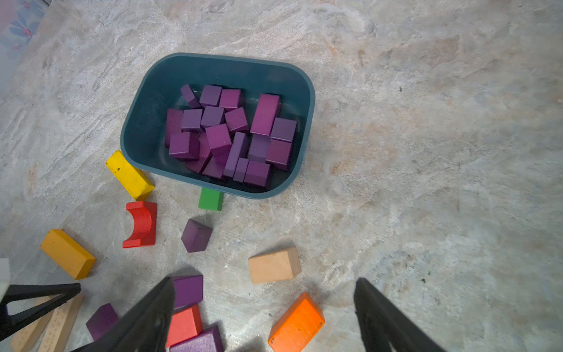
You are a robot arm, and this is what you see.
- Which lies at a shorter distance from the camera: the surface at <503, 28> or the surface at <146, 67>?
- Should be the surface at <503, 28>.
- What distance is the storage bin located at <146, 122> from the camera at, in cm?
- Around 28.1 cm.
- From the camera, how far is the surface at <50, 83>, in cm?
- It's about 42.0 cm away.
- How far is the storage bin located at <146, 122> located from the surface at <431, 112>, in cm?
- Best guess: 39.4 cm.
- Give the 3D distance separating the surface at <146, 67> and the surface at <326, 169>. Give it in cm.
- Close to 38.5 cm.
